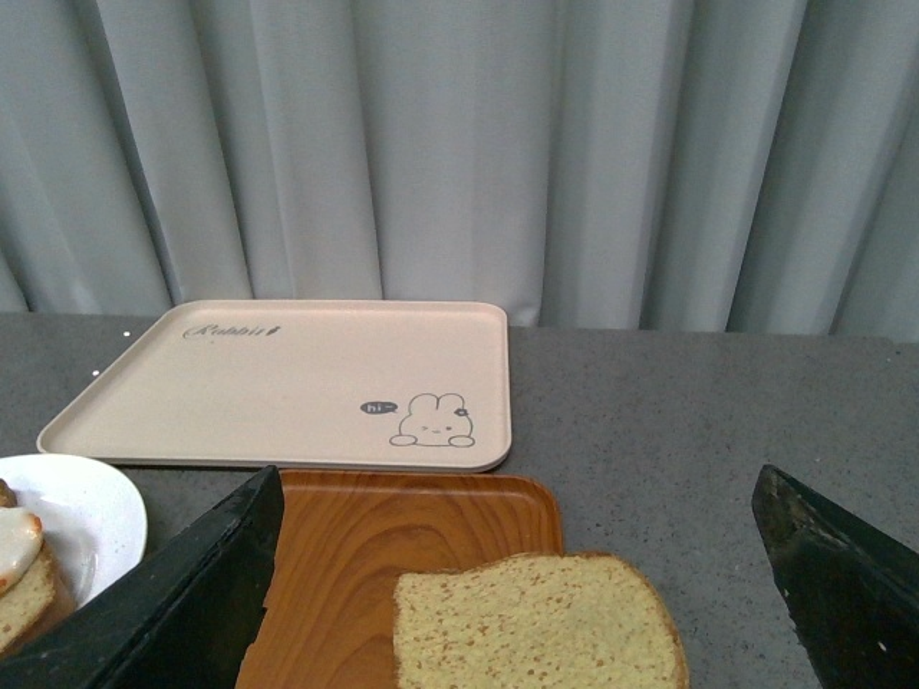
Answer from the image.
- Lining up with the plate near (88, 505) — what's the left/right and up/down move for the gripper? Round it.
- 10 inches left; 8 inches down
- How far to go forward till I'm level with the plate near (88, 505)? Round it.
- 8 inches
- Determine the left-right offset of the orange-brown tray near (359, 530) from the fingertips. Round it.
- 3 inches left
- wrist camera vertical offset from the gripper's centerline to the orange-brown tray
Round it.
- 9 inches down
